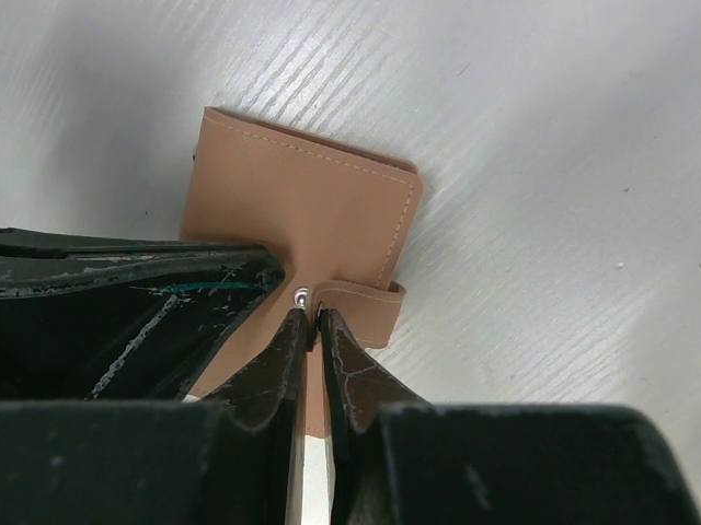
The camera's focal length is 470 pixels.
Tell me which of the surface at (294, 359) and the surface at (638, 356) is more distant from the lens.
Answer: The surface at (638, 356).
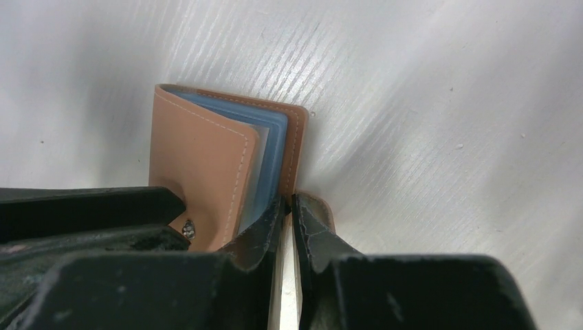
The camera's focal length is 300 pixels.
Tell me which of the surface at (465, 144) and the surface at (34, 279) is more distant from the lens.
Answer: The surface at (465, 144).
